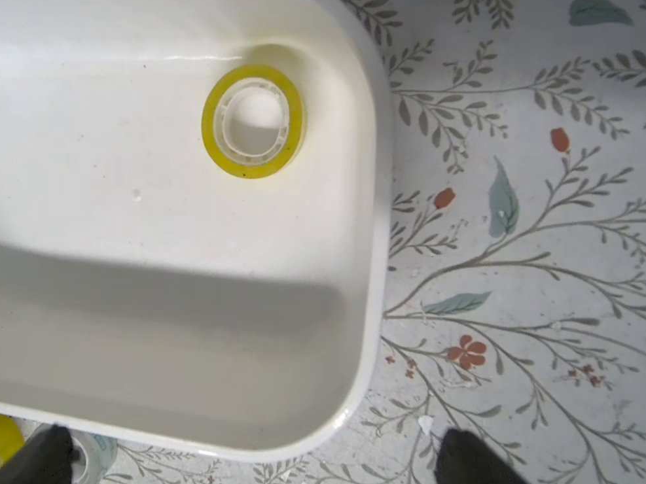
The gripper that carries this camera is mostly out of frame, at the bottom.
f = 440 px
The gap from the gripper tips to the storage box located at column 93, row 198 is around 6.9 in.
